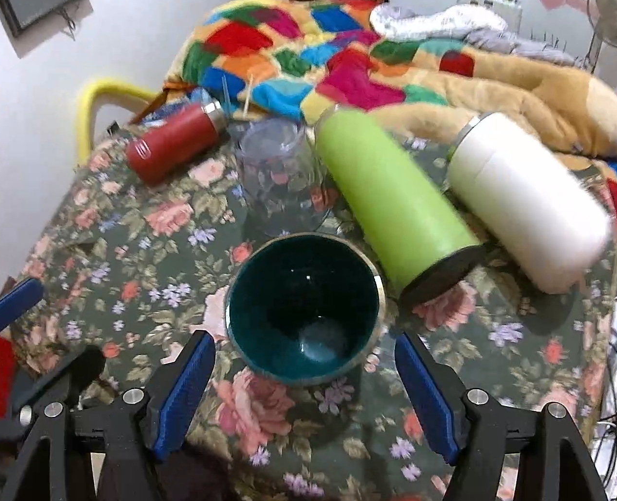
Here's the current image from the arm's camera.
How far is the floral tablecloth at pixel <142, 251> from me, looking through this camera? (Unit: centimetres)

~28.1 cm

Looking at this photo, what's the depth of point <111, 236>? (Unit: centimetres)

~30.3 cm

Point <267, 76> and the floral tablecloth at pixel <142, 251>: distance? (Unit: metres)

~0.491 m

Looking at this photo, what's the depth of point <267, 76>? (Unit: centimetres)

~57.5 cm

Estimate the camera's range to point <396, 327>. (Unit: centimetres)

~20.4 cm

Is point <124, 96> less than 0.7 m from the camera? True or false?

False

